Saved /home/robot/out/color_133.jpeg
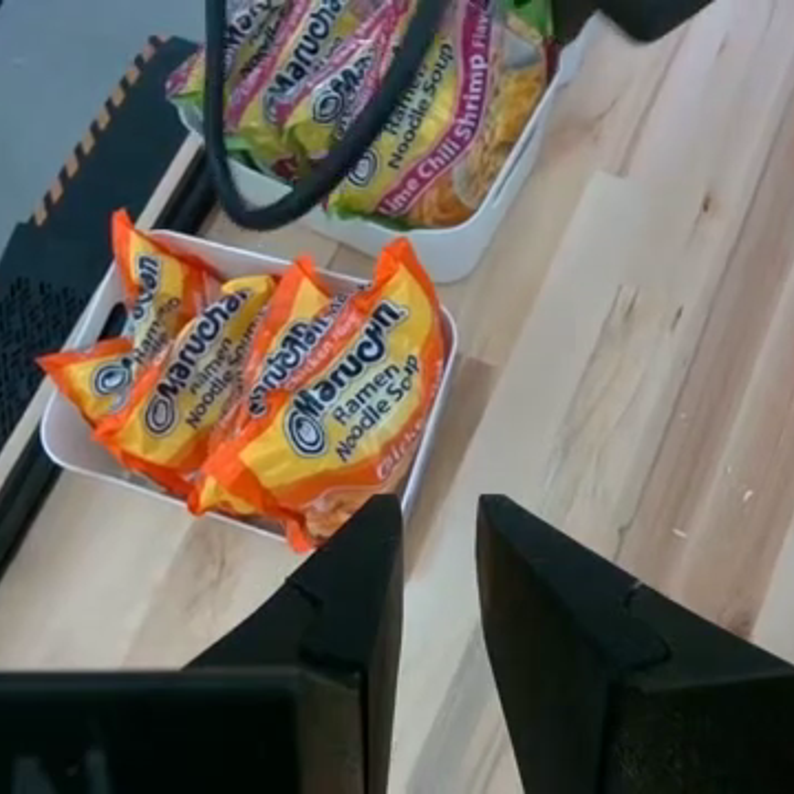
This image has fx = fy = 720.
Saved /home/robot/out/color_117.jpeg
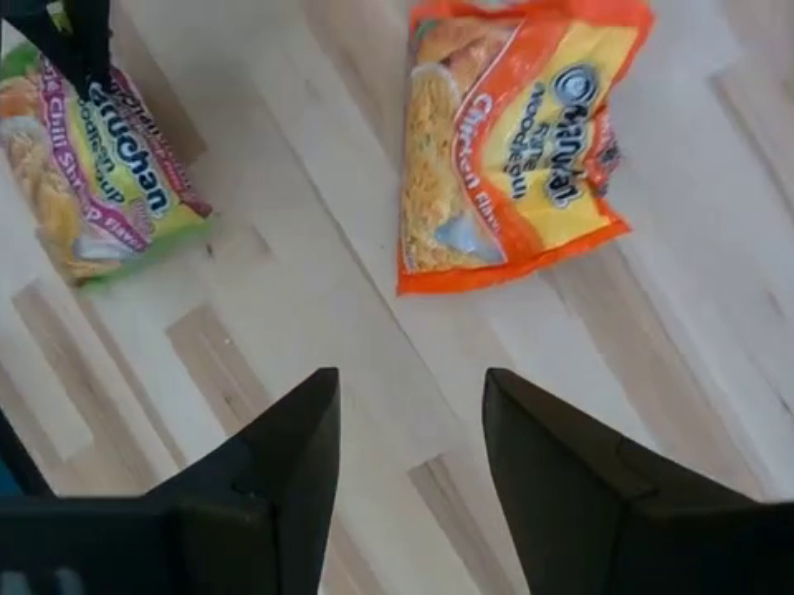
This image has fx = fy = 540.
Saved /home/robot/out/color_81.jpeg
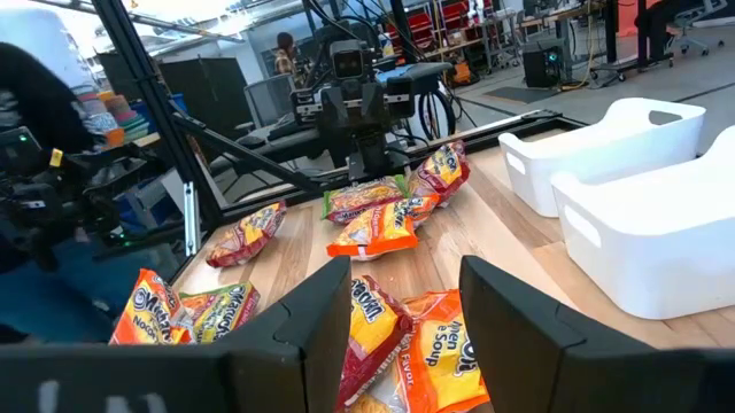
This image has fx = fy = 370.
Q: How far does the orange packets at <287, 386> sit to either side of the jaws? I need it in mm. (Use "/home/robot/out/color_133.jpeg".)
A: The arm's lateral step to align the jaws with the orange packets at <287, 386> is 47 mm to the left.
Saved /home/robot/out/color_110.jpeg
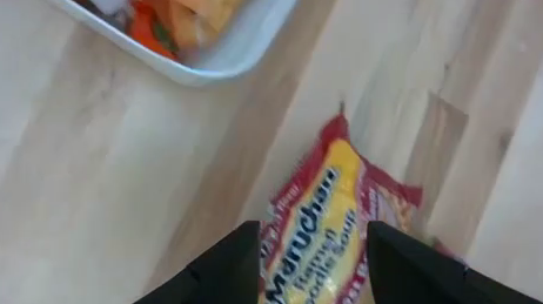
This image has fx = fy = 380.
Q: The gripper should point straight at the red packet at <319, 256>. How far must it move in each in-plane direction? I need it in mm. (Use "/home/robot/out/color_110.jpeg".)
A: To center the red packet at <319, 256> on the tool axis, the gripper moves 11 mm to the right and 55 mm down.
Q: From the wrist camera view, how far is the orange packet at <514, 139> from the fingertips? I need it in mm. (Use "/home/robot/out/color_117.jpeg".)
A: Measured from the fingertips, the orange packet at <514, 139> is 174 mm away.
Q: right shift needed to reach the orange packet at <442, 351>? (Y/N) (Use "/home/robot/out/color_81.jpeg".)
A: Y
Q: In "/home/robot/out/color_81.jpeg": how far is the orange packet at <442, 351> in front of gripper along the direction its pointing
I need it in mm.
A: Moving straight along its axis, the tool tip reaches the level of the orange packet at <442, 351> after 100 mm.
